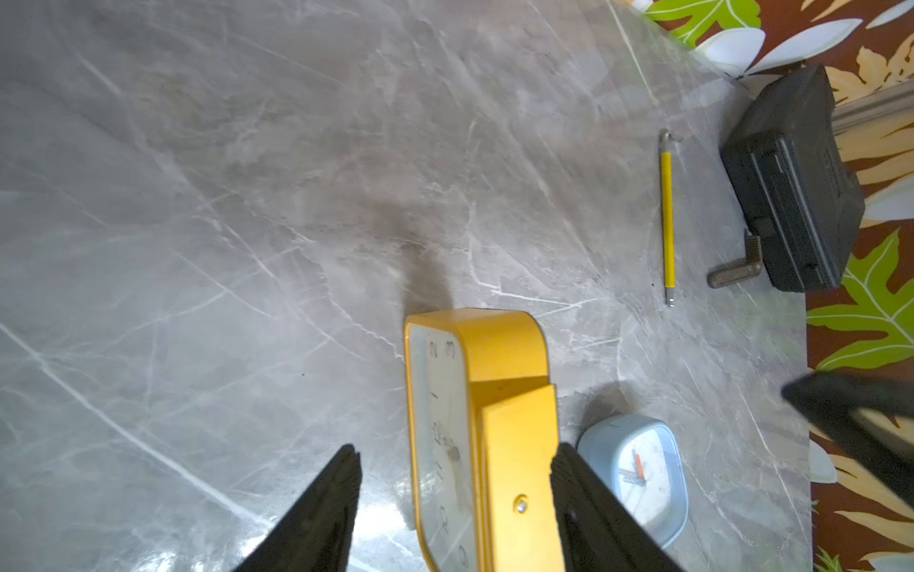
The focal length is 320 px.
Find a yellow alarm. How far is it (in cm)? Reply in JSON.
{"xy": [483, 420], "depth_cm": 12.8}
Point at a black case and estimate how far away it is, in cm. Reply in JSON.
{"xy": [798, 193], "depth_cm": 38.9}
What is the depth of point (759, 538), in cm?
43.0
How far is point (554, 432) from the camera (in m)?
0.14
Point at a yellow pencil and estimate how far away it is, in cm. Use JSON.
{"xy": [664, 136], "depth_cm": 36.1}
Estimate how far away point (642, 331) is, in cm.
33.5
